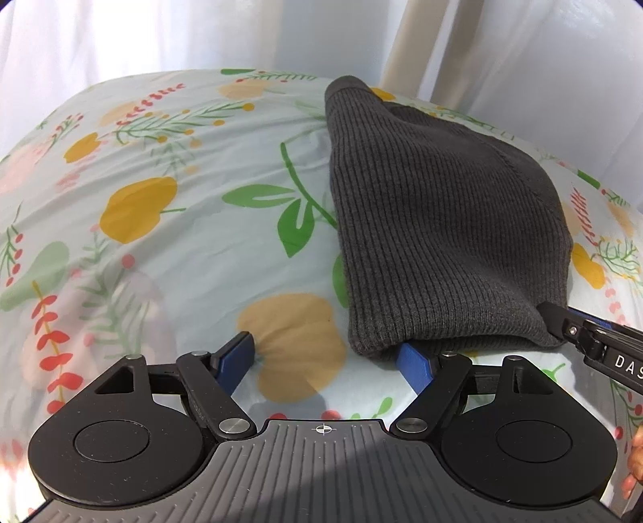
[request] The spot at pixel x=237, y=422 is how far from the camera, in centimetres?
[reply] ~6.2 cm.
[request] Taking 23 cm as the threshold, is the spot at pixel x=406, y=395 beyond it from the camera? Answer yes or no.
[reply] No.
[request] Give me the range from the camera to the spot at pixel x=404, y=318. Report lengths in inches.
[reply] ~5.5 in.
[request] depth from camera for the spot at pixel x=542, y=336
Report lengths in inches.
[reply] ~5.9 in.
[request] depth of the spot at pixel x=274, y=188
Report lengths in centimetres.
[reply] ~22.8 cm.
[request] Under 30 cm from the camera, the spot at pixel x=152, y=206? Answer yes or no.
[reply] Yes.
